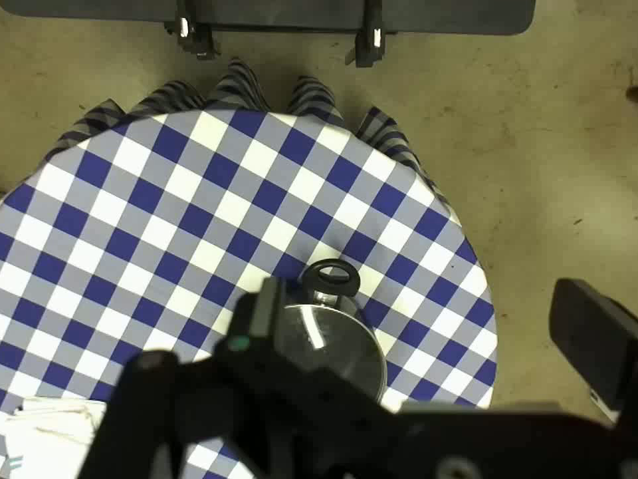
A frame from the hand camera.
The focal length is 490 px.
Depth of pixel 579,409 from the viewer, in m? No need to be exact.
1.85 meters
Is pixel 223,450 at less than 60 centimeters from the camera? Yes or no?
no
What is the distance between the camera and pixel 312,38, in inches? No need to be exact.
54 inches
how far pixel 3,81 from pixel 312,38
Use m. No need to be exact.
0.85 meters
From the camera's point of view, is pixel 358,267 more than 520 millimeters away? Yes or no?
yes
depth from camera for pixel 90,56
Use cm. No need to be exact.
132 centimeters
